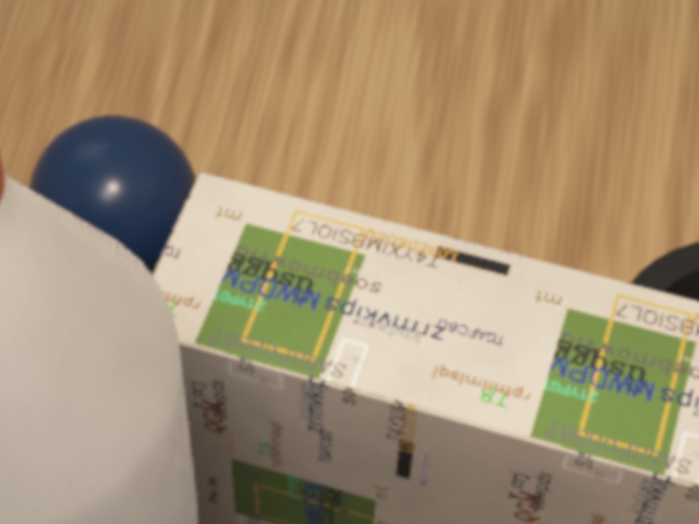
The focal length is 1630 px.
> Please report the distance between the lens and the ball located at 117,180. In cm, please. Return JSON.
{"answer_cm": 60.3}
> Say which is more distant from the camera: point 156,295 or the box located at 637,506. Return JSON.
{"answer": "box located at 637,506"}
> Say the depth of point 17,468. In cm, please. Return JSON.
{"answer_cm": 32.5}
